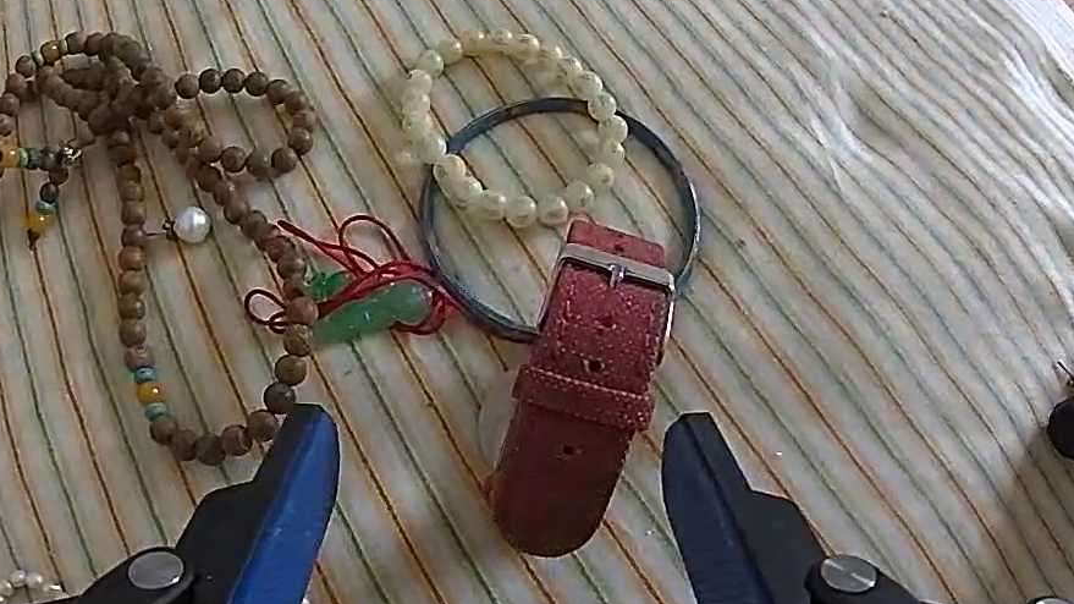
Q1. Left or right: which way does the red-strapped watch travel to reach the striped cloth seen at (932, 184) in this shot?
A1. Right

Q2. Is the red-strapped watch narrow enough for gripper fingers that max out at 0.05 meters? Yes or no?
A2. Yes

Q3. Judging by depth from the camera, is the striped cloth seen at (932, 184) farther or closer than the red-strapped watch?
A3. Farther

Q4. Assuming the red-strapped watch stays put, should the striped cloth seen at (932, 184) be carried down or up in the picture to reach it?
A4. Down

